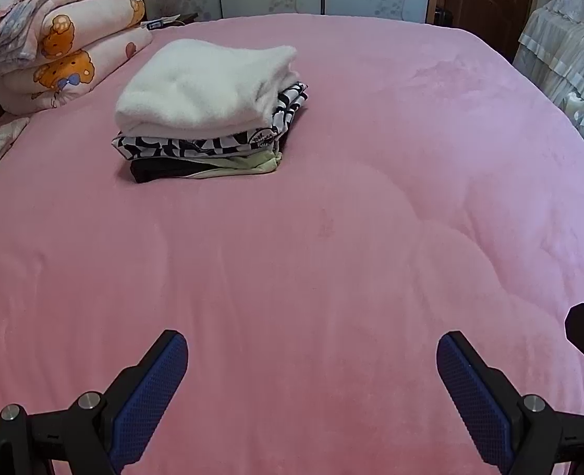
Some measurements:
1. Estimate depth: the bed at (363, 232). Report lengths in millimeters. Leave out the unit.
409
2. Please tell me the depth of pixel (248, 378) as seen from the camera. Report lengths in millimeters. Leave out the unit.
306
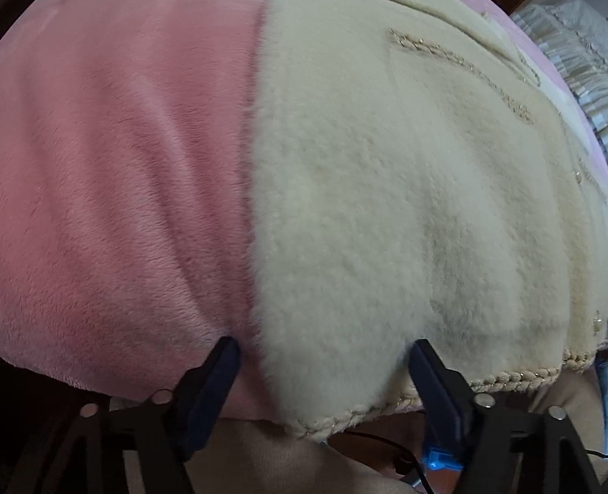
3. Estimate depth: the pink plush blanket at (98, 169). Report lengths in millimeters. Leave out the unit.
91
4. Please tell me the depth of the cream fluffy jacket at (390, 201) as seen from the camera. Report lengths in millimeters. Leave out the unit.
110
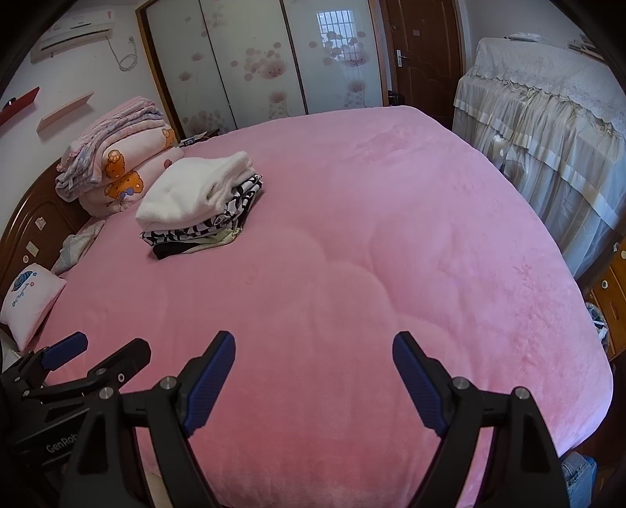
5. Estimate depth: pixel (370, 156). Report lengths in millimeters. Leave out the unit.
692
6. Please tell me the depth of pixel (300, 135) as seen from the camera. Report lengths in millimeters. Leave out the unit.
998
